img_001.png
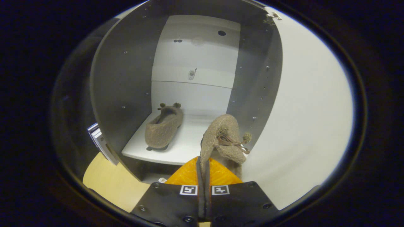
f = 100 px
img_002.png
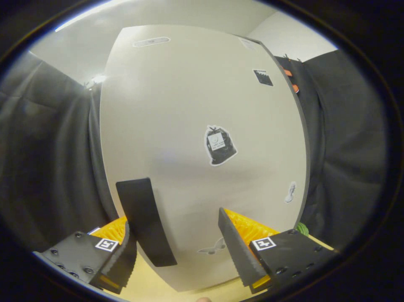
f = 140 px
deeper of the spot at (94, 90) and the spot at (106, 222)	the spot at (94, 90)
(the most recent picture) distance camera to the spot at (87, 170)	22.7 inches
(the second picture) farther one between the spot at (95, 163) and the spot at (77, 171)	the spot at (95, 163)
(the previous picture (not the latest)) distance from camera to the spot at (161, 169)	13.9 inches
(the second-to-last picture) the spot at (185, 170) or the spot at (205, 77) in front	the spot at (185, 170)
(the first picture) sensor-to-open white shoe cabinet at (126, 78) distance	7.6 inches
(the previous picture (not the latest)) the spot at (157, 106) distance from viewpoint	17.2 inches
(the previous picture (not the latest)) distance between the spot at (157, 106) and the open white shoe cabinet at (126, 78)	9.9 inches
